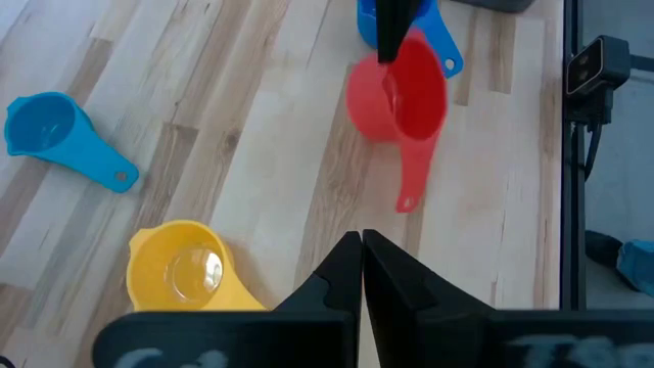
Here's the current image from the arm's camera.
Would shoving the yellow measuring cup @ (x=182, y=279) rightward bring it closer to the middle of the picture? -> Yes
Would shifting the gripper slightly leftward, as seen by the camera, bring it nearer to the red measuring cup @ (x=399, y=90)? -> No
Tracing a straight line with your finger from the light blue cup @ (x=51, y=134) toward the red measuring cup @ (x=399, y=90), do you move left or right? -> Right
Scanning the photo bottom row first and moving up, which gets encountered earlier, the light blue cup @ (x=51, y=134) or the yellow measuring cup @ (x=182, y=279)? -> The yellow measuring cup
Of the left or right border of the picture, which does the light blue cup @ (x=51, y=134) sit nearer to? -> Left
